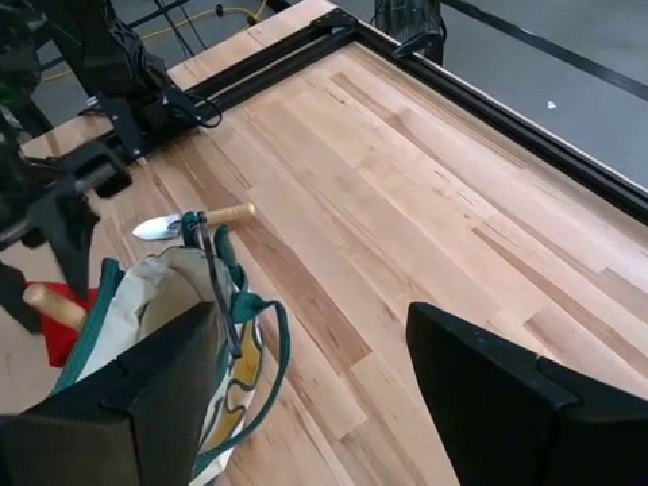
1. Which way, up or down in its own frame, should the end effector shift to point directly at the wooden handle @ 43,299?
down
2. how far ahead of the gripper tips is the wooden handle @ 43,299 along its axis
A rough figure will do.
approx. 0.18 metres
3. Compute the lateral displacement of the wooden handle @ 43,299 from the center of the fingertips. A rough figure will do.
left by 0.18 metres
